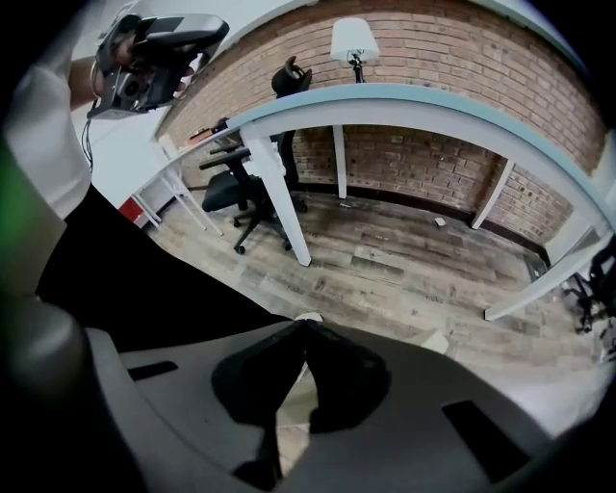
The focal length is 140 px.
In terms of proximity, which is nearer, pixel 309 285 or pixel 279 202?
pixel 279 202

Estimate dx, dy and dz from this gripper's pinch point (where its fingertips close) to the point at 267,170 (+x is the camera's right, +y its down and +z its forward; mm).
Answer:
(-120, -304, 315)

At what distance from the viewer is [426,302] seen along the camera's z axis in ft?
1.91

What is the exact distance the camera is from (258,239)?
3.574 feet

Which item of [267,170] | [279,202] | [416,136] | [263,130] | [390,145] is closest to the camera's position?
[263,130]

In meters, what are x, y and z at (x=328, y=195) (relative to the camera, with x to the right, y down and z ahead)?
(0.198, -0.483, 1.255)

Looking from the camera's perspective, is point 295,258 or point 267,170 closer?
point 267,170

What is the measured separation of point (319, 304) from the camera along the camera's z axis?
0.71 m

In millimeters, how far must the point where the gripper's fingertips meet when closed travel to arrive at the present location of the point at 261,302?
752

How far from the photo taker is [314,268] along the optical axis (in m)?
0.84

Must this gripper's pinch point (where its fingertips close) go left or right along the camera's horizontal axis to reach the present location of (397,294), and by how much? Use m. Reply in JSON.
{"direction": "right", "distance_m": 0.471}

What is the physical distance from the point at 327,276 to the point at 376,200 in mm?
788

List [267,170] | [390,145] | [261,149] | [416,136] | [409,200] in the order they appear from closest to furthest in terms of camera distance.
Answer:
[261,149] < [267,170] < [416,136] < [390,145] < [409,200]

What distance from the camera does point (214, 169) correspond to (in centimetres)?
173.2

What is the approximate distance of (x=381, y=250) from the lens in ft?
2.69

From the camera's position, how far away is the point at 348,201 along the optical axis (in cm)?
115.5

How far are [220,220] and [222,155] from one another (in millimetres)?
1045

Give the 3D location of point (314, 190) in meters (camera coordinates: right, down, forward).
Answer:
(0.071, -0.563, 1.316)

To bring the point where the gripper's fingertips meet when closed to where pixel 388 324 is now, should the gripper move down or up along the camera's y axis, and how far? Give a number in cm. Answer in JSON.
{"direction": "down", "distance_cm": 29.8}

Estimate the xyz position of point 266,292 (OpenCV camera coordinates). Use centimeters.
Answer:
(-23.5, 24.8, 80.6)

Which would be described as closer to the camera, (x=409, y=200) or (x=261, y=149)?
(x=261, y=149)

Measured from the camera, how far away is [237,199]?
0.69 meters

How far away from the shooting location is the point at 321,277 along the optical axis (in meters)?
0.80

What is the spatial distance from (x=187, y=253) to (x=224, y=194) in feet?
3.19

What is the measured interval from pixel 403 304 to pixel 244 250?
1058 mm

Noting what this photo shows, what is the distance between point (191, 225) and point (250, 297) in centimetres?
143.3

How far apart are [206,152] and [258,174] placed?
156.4 centimetres
